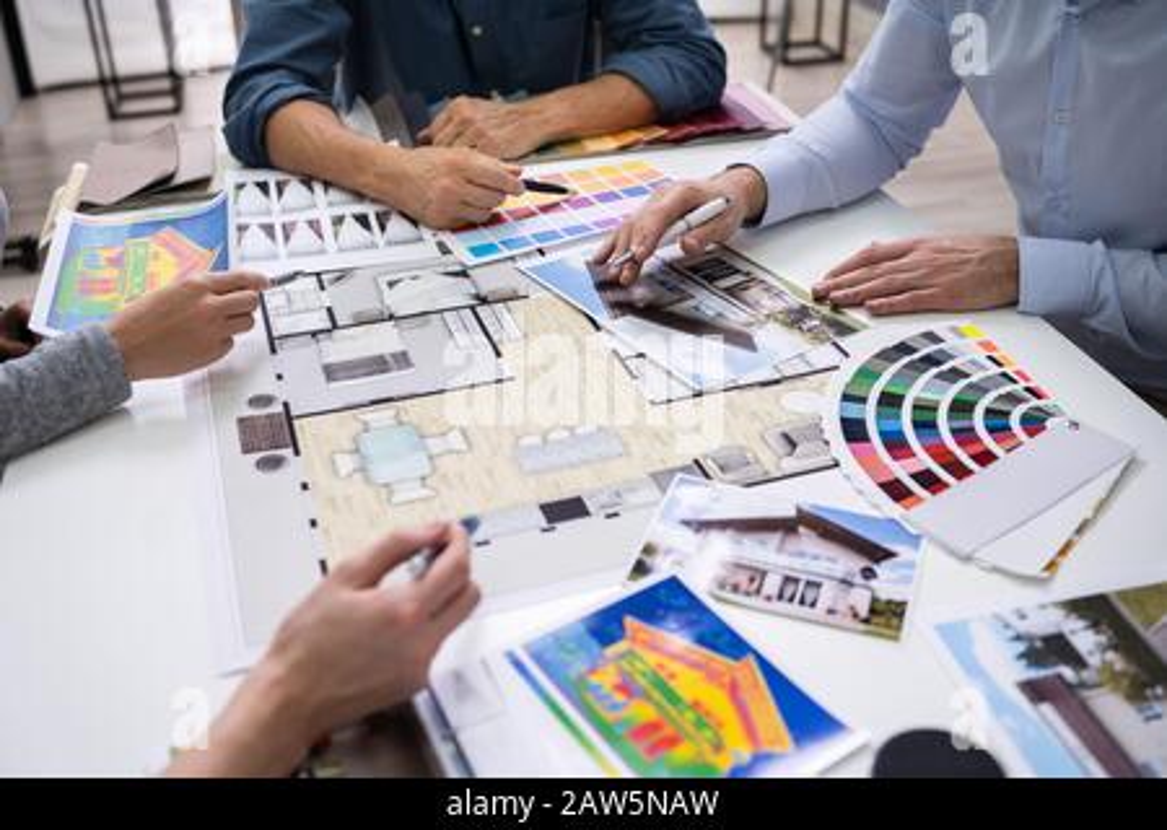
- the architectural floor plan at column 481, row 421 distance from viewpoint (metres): 1.29
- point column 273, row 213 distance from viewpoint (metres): 1.59
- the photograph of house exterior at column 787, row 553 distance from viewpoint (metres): 1.17
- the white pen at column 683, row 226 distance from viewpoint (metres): 1.49
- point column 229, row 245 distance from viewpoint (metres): 1.52
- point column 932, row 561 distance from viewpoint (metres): 1.17
